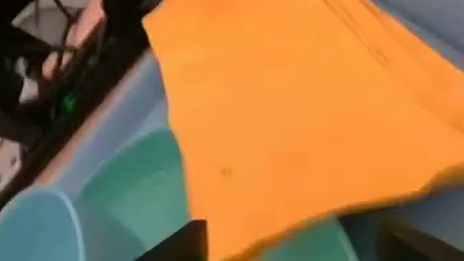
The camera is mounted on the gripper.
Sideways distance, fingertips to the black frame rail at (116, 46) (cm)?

12.8 left

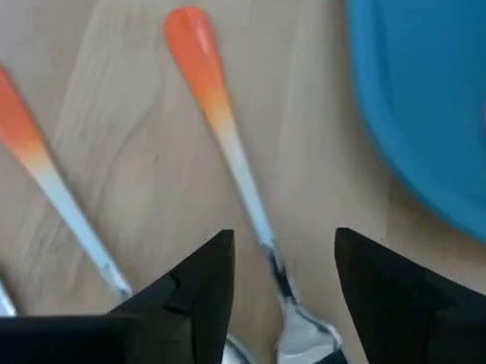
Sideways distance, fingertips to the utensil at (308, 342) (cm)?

1.0 right

